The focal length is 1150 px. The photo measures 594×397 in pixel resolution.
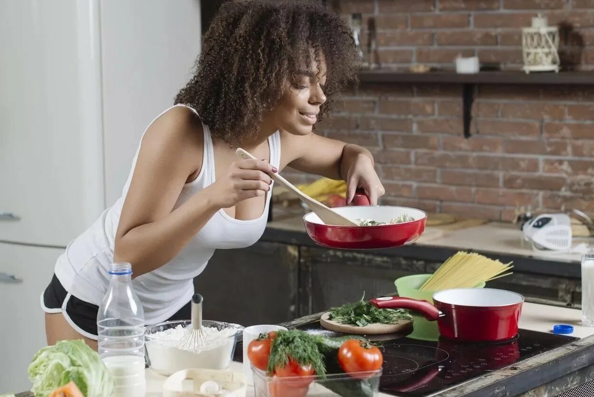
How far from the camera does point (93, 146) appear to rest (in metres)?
4.23

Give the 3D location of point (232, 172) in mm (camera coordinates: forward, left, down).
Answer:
(2346, 131, -53)

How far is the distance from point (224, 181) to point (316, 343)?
0.45m

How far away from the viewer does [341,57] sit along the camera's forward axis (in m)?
2.65

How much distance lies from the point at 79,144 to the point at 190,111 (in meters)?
1.70

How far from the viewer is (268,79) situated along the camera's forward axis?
2535mm

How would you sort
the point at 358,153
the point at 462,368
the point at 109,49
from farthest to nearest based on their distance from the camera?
the point at 109,49, the point at 358,153, the point at 462,368

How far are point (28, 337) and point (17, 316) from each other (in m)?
0.09

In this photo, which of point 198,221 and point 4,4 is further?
point 4,4

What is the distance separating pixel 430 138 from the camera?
4.52 m

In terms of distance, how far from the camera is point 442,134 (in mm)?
4486

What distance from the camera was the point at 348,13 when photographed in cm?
467

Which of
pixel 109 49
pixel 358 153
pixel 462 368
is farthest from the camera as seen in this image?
pixel 109 49

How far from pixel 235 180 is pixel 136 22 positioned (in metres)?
2.18

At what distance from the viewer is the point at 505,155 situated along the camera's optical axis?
171 inches

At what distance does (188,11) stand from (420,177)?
3.77 feet

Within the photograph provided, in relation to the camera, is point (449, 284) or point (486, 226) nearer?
point (449, 284)

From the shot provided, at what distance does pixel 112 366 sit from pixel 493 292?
90cm

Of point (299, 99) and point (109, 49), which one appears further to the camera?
point (109, 49)

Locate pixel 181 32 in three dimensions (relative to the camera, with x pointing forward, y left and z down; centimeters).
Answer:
(458, 47, -67)

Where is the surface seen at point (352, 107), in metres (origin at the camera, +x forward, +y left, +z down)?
(4.71, -0.23, -0.37)

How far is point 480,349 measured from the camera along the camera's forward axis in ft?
7.99

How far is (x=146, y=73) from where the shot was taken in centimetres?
441
